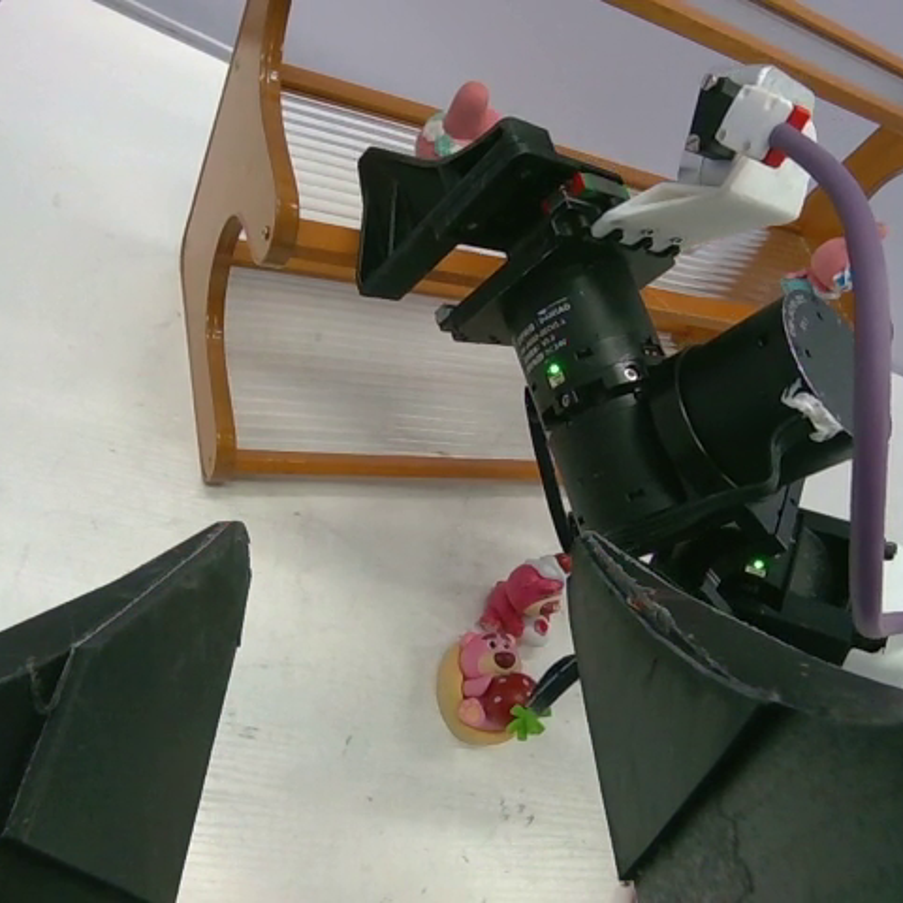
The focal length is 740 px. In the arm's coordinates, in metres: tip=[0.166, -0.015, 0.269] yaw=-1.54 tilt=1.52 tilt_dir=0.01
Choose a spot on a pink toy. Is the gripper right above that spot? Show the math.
Pink toy: pixel (469, 117)
Spot straight below the gripper: (175, 791)
Gap right in the image: about 0.039 m
Gap up in the image: about 0.256 m
Image right, in the arm's axes = (cos(yaw), sin(yaw)) = (cos(-1.54), sin(-1.54)) = (0.031, -1.000)
Image up, in the arm's axes = (-sin(yaw), cos(yaw)) = (1.000, 0.031)
Move = gap right * image right + gap up * image up = 0.039 * (0.031, -1.000) + 0.256 * (1.000, 0.031) = (0.257, -0.031) m
New position = tip + move = (0.166, -0.015) + (0.257, -0.031) = (0.423, -0.046) m
Distance to move = sqrt(0.257^2 + (-0.031)^2) = 0.259 m
Lined up (within 0.02 m)? 0.259 >= 0.02, so no
